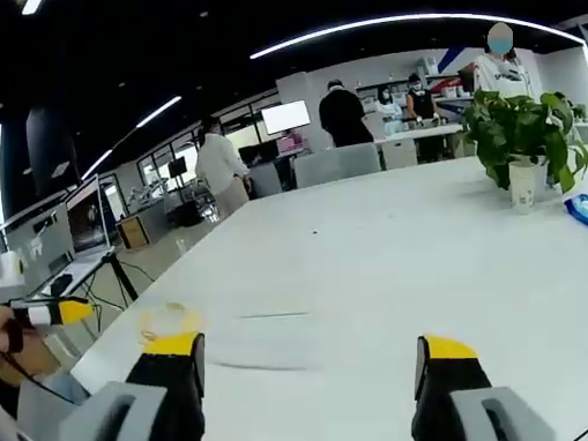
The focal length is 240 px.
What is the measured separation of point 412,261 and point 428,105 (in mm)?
3928

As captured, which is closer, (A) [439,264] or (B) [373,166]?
(A) [439,264]

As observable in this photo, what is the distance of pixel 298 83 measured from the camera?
15.007ft

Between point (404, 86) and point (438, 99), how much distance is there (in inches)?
29.56

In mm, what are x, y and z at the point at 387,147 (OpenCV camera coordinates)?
(1085, -860, 2602)

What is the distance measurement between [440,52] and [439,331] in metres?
5.83

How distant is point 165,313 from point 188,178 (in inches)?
216.84

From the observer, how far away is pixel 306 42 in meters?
3.47

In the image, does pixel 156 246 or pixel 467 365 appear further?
pixel 156 246

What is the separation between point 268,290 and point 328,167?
867 mm

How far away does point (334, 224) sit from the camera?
0.67 meters

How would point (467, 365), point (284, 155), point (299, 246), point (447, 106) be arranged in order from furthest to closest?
point (447, 106), point (284, 155), point (299, 246), point (467, 365)

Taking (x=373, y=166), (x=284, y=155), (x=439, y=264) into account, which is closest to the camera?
(x=439, y=264)

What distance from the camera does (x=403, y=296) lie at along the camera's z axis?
1.066ft

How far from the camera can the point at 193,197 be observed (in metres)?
4.67

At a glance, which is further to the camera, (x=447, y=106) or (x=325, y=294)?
(x=447, y=106)

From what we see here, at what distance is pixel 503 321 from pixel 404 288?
0.550 ft

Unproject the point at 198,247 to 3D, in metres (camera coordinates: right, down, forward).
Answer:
(-0.358, 0.101, 0.855)

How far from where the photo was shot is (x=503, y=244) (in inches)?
12.77

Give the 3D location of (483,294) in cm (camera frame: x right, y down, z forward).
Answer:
(26.4, 10.6, 25.3)

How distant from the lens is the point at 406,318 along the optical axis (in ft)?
0.93

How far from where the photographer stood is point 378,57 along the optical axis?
158.27 inches

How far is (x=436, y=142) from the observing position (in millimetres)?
3145
